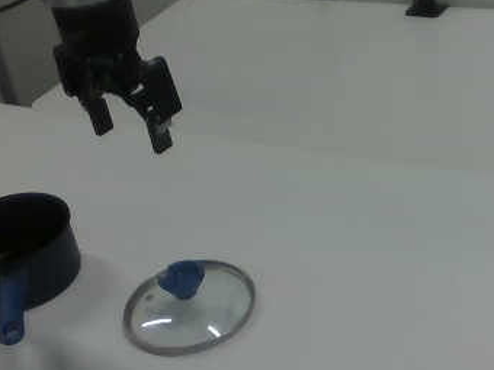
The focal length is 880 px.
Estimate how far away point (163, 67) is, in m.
0.85
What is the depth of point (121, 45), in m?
0.84
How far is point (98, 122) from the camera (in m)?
0.95
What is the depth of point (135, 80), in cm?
87.9
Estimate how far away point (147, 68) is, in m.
0.84
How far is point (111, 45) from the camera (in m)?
0.84
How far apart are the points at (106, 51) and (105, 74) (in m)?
0.03
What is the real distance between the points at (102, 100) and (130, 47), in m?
0.11
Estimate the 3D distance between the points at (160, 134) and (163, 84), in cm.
5.7
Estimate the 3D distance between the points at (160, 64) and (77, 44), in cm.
8.0
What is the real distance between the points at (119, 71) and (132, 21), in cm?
5.1
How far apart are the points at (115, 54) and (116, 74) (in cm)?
2.3
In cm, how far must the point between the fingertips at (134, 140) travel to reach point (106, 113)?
4.8
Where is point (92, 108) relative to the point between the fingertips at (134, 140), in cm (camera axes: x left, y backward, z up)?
4.5, -0.1, 3.4
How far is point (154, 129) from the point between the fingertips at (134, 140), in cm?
5.7
